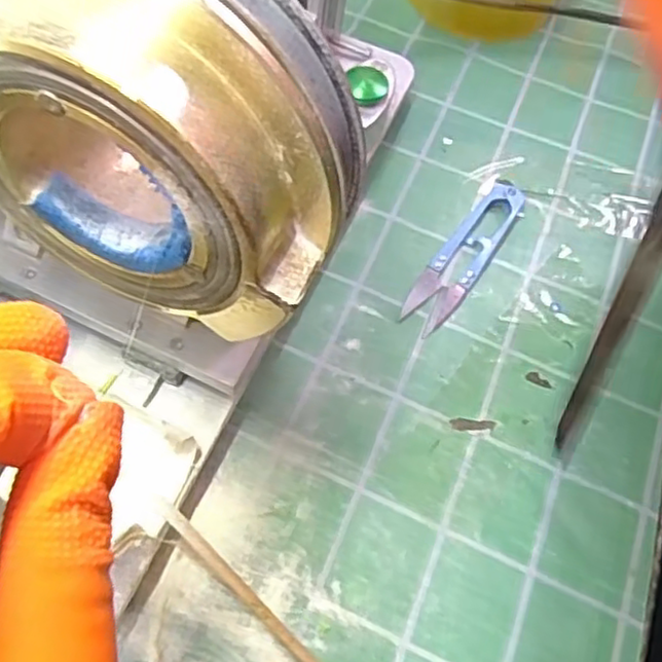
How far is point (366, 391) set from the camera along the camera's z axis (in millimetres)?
325

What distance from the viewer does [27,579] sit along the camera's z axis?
0.108 metres

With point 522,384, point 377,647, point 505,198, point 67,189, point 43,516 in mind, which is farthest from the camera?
point 505,198

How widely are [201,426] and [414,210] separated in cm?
17.3

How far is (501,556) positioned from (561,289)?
143mm

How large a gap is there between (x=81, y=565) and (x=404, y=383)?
230mm

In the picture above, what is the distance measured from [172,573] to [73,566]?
176 millimetres

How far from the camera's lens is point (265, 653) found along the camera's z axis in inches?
10.56

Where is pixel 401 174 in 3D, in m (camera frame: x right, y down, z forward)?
(0.039, -0.088, 0.389)

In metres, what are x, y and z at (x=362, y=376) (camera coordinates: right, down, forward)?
(0.014, 0.021, 0.328)

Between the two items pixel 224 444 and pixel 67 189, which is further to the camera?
pixel 224 444

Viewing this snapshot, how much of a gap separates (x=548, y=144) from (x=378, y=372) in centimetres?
18.5

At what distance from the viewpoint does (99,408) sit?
12.1 centimetres

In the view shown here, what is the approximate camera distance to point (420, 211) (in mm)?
380

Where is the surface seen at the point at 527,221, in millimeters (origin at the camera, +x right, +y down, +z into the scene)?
(106, -60, 385)

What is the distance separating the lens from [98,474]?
0.387ft

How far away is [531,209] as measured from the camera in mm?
388

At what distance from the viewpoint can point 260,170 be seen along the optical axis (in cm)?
16.1

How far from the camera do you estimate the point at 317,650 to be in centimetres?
27.1

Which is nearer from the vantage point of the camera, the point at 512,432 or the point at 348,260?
the point at 512,432

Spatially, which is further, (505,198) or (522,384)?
(505,198)

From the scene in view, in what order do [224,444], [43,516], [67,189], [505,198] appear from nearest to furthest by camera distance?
1. [43,516]
2. [67,189]
3. [224,444]
4. [505,198]

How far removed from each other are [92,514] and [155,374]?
0.172 m
